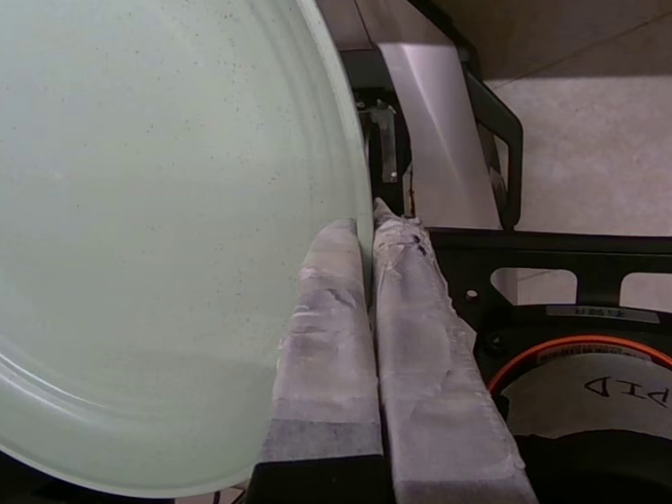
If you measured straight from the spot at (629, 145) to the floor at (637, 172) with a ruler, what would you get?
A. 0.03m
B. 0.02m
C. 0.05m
C
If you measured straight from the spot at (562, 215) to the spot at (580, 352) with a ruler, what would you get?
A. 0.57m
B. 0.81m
B
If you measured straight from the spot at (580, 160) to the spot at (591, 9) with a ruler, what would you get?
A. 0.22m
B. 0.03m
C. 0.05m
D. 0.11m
A
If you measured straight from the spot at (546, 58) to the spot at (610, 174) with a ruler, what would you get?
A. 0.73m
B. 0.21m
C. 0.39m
B
